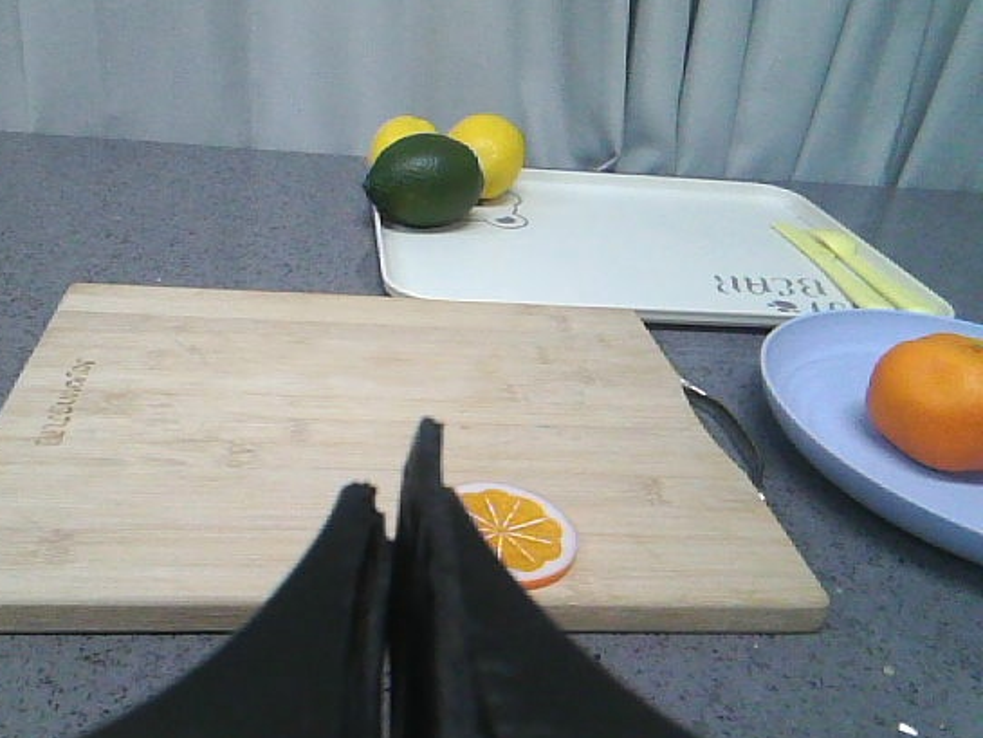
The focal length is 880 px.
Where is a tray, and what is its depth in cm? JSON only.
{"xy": [684, 251], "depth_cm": 66.7}
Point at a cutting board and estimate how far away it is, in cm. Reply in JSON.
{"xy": [179, 433], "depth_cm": 38.6}
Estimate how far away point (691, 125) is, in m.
0.826
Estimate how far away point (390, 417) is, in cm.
41.0
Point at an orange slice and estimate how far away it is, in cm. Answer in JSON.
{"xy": [527, 533], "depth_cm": 34.3}
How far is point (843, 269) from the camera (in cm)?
64.9
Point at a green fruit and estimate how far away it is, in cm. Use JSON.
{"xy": [424, 181], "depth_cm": 62.2}
